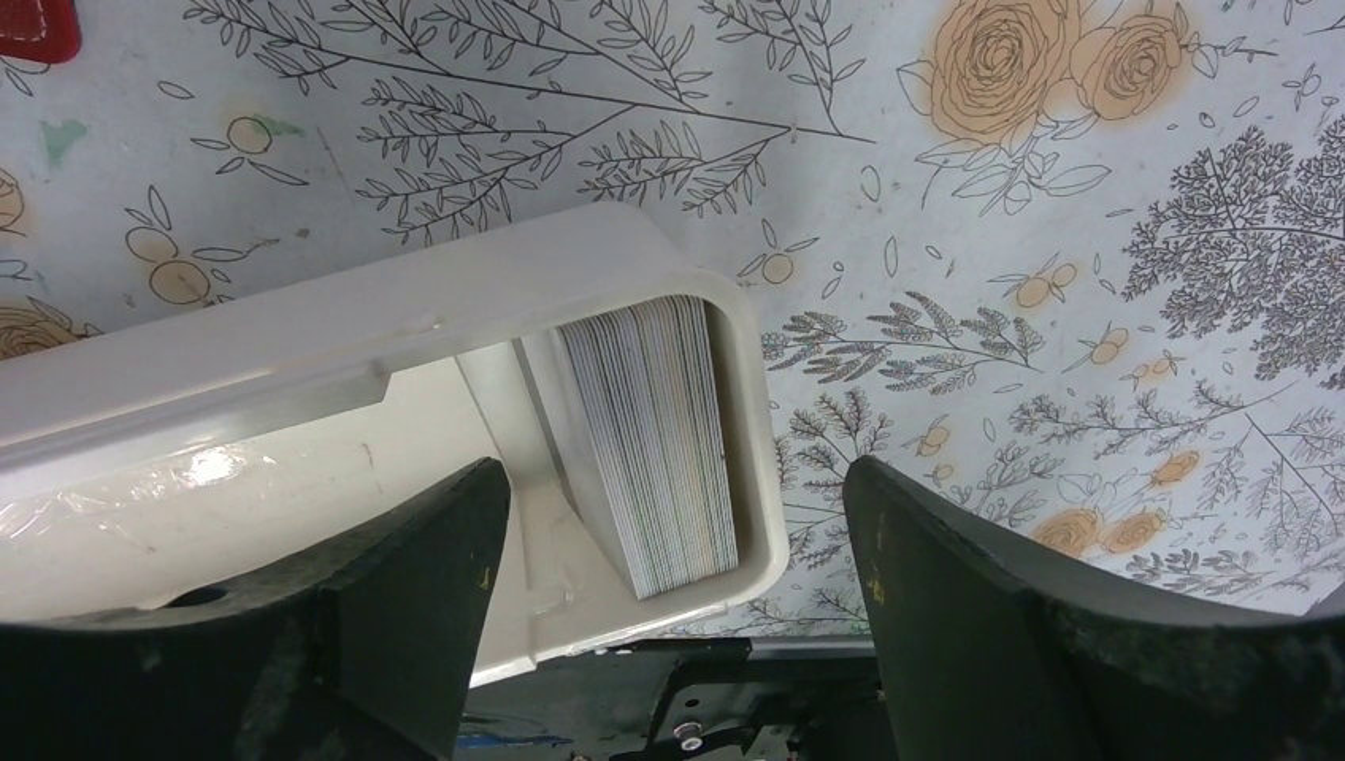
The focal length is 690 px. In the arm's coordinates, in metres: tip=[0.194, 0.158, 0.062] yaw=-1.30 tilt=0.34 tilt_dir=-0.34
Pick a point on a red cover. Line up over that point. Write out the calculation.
Red cover: at (40, 40)
Where the gripper would land: (671, 458)
Offset right in the image ≈ -0.111 m
Offset up in the image ≈ 0.082 m
Image right, in the arm's axes = (cos(yaw), sin(yaw)) = (cos(-1.30), sin(-1.30)) = (0.267, -0.964)
Image up, in the arm's axes = (-sin(yaw), cos(yaw)) = (0.964, 0.267)
Move = offset right * image right + offset up * image up = -0.111 * (0.267, -0.964) + 0.082 * (0.964, 0.267) = (0.049, 0.129) m
Target = tip + move = (0.194, 0.158) + (0.049, 0.129) = (0.243, 0.287) m
Length of the move = sqrt(0.049^2 + 0.129^2) = 0.138 m
Already lined up (within 0.02 m)? 0.138 >= 0.02, so no
